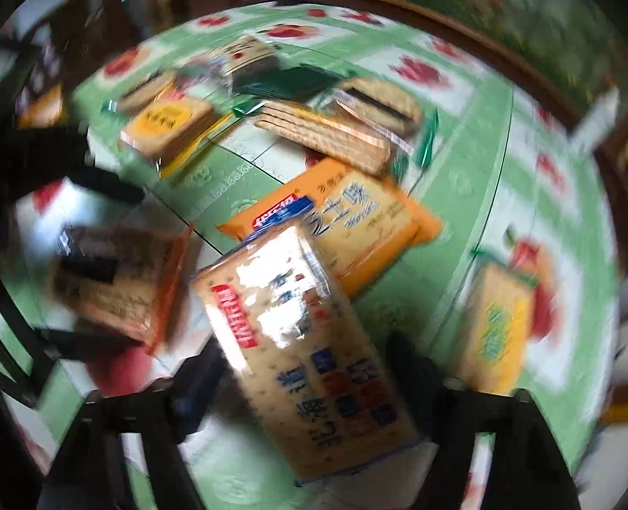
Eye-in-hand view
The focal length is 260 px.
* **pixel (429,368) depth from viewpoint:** 8.3 centimeters
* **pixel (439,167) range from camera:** 17.1 centimeters
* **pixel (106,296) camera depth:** 9.5 centimeters
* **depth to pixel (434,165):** 17.1 centimeters
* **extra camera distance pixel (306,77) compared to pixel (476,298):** 6.8 centimeters
